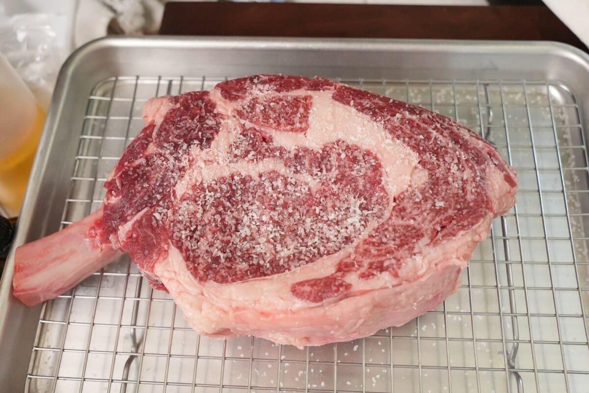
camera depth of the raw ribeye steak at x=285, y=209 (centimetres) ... 39.5
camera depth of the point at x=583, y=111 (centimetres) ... 48.6
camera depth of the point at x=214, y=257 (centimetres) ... 38.5
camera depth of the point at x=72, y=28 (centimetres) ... 55.3
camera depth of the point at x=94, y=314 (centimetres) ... 44.0
